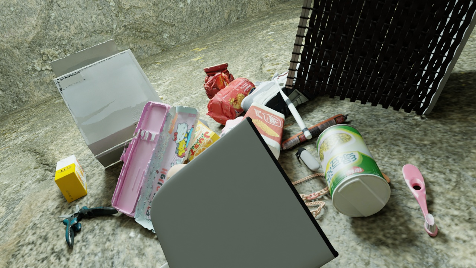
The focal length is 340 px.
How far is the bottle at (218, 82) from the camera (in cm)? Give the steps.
Opposite edges: (204, 88), (232, 75)
True size across the view ≈ 8.8 cm
Size in the image = √((232 − 204)² + (88 − 75)²) = 31 px
Distance = focal length × true size ÷ size in the image = 340 × 8.8 ÷ 31 = 96.5 cm
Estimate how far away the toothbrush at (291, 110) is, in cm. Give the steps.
Opposite edges: (273, 76), (310, 139)
True size across the view ≈ 14.2 cm
Size in the image = √((310 − 273)² + (139 − 76)²) = 73 px
Distance = focal length × true size ÷ size in the image = 340 × 14.2 ÷ 73 = 66.1 cm
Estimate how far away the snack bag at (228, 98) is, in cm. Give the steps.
Opposite edges: (213, 119), (251, 82)
True size across the view ≈ 13.4 cm
Size in the image = √((251 − 213)² + (119 − 82)²) = 53 px
Distance = focal length × true size ÷ size in the image = 340 × 13.4 ÷ 53 = 86.0 cm
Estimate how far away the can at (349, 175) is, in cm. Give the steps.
Opposite edges: (327, 127), (371, 215)
True size across the view ≈ 12.9 cm
Size in the image = √((371 − 327)² + (215 − 127)²) = 98 px
Distance = focal length × true size ÷ size in the image = 340 × 12.9 ÷ 98 = 44.8 cm
